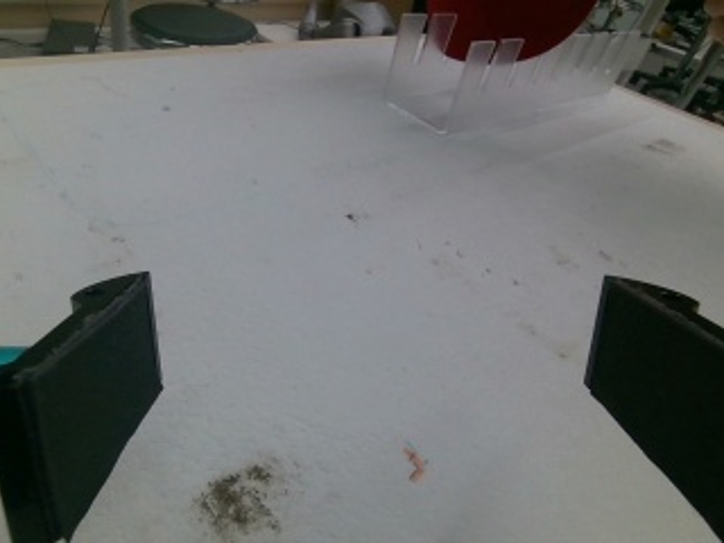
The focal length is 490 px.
**Question:** Give a pixel on the rack, and its distance along the optical axis in centimetres. Not visible? Then just say "n/a".
**Answer:** (x=510, y=78), 39.1cm

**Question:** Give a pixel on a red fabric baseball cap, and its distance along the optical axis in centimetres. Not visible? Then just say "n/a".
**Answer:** n/a

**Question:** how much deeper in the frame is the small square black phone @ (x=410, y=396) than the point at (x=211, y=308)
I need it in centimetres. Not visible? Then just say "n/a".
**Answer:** n/a

